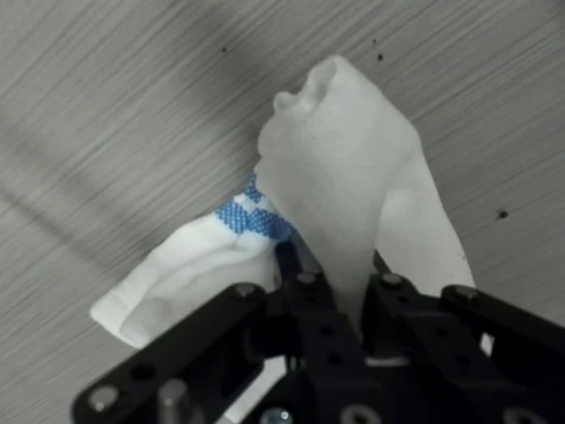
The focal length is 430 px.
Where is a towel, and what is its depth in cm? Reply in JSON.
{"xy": [339, 190], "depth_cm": 14.1}
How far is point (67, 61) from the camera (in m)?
0.14
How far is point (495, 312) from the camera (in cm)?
11.5
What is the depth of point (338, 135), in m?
0.14
